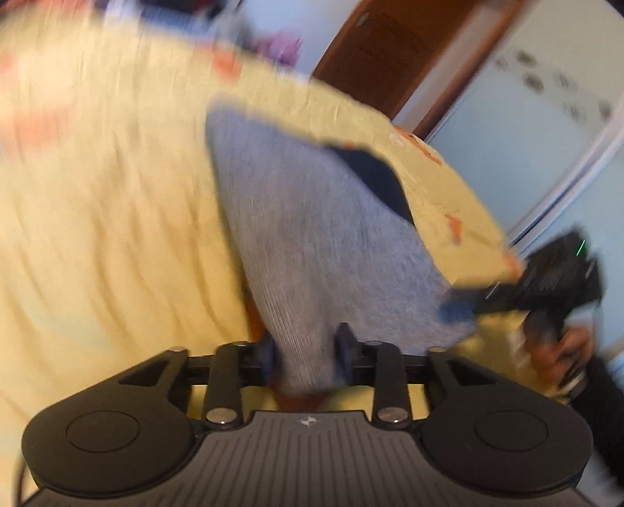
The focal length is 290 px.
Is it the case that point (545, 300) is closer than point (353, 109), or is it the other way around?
point (545, 300)

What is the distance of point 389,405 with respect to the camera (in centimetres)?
6.4

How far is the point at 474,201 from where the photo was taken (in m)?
0.671

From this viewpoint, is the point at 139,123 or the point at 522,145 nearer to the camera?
the point at 139,123

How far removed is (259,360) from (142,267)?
103mm

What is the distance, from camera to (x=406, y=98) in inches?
88.53

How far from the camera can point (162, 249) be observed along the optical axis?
0.543ft

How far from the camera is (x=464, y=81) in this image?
1.120 metres

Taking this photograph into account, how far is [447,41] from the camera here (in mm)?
1794

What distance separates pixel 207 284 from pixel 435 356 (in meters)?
0.131

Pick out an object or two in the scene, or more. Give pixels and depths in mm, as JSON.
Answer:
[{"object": "grey sock", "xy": [312, 250], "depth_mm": 188}, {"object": "brown wooden door", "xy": [394, 47], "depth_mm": 1848}, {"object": "yellow bedsheet", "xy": [109, 218], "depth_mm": 156}]

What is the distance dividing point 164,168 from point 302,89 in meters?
0.439

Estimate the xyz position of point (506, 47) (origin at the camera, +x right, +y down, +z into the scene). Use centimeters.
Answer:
(97.9, -104.6, 88.5)

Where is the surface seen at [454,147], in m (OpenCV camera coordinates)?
(0.726, -0.551, 1.228)

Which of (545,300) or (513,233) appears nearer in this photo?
(545,300)

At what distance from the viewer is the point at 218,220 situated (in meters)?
0.203

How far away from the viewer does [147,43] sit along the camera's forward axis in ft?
1.137

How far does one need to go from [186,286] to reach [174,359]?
0.262 ft
